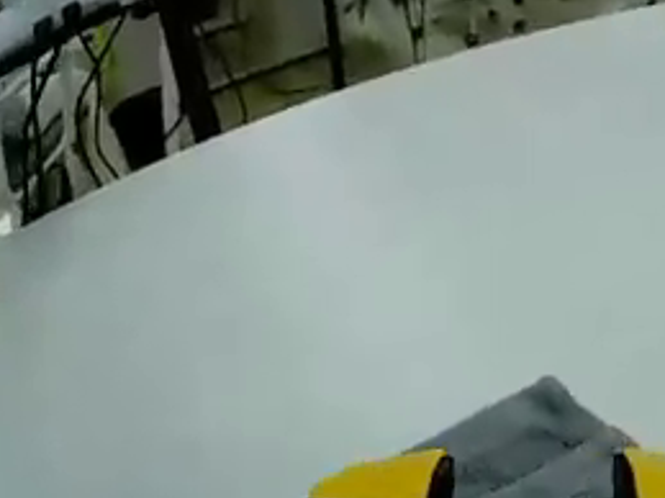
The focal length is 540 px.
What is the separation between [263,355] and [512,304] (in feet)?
0.357

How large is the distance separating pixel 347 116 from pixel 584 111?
16.7 centimetres

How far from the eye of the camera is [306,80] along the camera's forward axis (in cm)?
257.3

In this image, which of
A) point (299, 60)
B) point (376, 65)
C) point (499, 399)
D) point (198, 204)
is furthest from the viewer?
point (299, 60)

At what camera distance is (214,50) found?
3000mm

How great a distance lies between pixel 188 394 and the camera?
8.78 inches

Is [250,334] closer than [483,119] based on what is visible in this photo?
Yes

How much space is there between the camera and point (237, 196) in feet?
1.084

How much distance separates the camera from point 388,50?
8.426ft

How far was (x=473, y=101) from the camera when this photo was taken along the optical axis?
366 mm

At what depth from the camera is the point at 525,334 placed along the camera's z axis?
206 millimetres

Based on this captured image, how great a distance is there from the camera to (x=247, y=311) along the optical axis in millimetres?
253

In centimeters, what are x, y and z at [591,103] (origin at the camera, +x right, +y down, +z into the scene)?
(17.6, -10.2, 33.6)

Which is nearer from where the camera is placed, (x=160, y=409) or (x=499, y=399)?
(x=499, y=399)

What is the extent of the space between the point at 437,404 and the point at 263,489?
0.237 feet

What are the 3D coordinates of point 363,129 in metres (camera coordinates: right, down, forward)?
(0.019, -0.080, 0.363)

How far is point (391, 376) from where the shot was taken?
0.207 meters

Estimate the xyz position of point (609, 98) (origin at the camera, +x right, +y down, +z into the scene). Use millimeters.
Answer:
(193, -109, 339)

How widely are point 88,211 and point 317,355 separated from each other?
22.8cm

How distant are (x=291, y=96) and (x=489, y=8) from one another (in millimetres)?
1320

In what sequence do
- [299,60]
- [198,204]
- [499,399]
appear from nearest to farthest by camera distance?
[499,399] < [198,204] < [299,60]

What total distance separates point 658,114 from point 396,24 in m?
2.741

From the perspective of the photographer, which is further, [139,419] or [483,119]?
[483,119]
